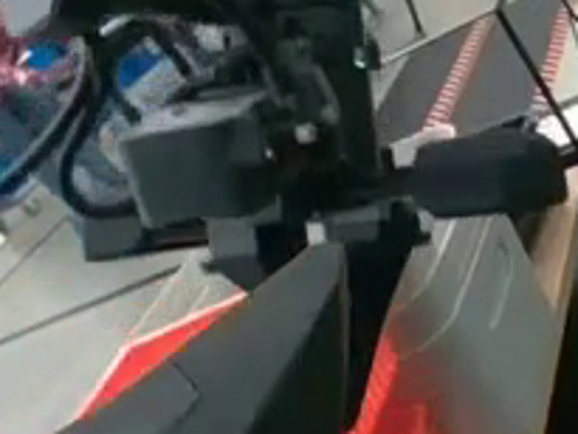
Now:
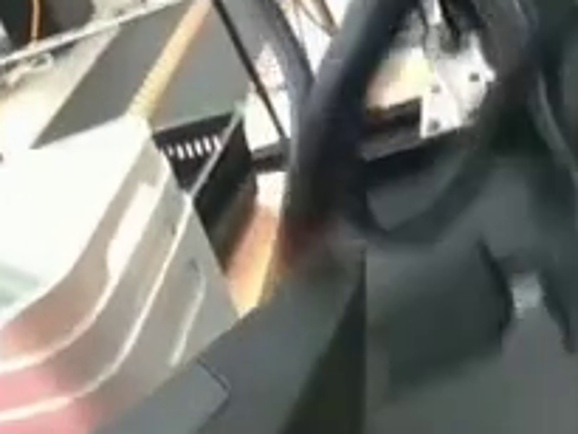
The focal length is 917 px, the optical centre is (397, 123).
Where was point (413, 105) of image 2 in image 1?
out of view
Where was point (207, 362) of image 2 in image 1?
on the gripper
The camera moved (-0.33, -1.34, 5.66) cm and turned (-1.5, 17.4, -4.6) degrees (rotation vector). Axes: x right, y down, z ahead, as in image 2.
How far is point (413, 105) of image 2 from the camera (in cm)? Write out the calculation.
Same point in image 1: out of view, so can't triangulate
Estimated depth ≈ 68.3 cm
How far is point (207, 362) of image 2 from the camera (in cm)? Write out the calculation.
Same point in image 1: it moves with the camera, so can't triangulate
Estimated depth ≈ 7.5 cm
